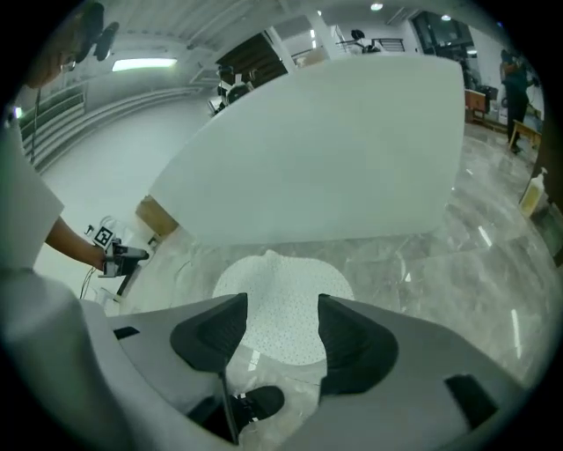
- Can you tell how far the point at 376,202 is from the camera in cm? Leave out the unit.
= 43.3
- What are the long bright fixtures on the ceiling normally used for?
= Lighting the room
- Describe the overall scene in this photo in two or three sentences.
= A fisheye view looks past two dark-tipped gripper fingers towards a shiny, marble-patterned floor and a large pale panel. The setting is a bright indoor workspace with white walls and ceiling lights. An arm reaches in at the left, and a person stands in the background at the upper right.
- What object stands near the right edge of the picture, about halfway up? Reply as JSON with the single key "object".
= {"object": "pump bottle"}
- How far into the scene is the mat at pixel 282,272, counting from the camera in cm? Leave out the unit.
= 58.3
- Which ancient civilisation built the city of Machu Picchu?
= The Inca
